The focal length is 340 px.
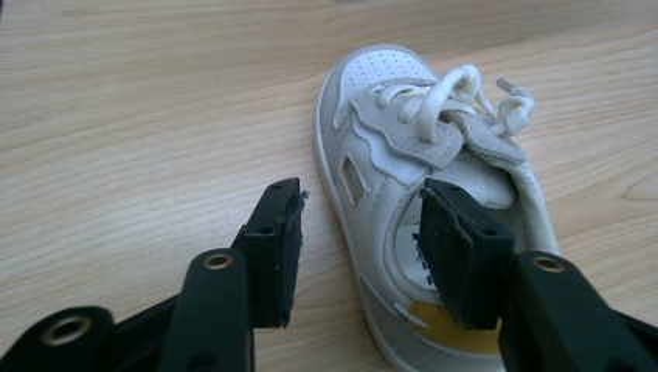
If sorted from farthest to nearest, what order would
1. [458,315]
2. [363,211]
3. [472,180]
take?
[363,211]
[472,180]
[458,315]

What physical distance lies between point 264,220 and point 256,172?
4.06 inches

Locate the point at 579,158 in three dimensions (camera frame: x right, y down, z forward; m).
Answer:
(0.147, -0.016, 0.196)

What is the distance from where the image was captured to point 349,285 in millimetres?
155

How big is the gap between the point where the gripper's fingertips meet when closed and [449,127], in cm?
4.2

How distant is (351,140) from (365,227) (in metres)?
0.037

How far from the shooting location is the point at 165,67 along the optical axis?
0.211 meters

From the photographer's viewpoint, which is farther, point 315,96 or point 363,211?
point 315,96

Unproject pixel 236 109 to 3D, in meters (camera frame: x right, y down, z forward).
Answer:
(-0.055, -0.046, 0.199)

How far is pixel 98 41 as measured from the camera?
8.56 inches

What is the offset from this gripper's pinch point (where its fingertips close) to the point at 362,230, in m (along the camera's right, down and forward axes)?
(0.003, 0.009, 0.011)

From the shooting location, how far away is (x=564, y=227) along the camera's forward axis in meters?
0.175

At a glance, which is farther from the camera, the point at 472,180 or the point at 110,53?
the point at 110,53

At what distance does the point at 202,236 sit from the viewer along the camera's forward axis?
16.3 cm

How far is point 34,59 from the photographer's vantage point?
20.7 cm

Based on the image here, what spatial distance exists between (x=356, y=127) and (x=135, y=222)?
0.382 feet

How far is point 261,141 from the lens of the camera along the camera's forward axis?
18.9 cm

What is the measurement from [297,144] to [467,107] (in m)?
0.098

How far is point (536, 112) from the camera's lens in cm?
21.1

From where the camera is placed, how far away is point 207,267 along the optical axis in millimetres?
68

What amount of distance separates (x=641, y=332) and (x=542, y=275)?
0.017m

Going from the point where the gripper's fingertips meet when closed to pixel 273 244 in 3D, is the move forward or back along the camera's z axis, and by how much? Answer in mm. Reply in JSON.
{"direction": "back", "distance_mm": 38}

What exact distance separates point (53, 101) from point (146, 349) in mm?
199

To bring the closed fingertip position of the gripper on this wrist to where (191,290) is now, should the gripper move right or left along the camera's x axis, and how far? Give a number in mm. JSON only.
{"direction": "left", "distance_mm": 35}

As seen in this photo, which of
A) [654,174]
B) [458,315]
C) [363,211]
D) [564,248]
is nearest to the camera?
[458,315]

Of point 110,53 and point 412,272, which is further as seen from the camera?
point 110,53

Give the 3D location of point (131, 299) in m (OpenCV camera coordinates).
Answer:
(-0.087, 0.050, 0.147)
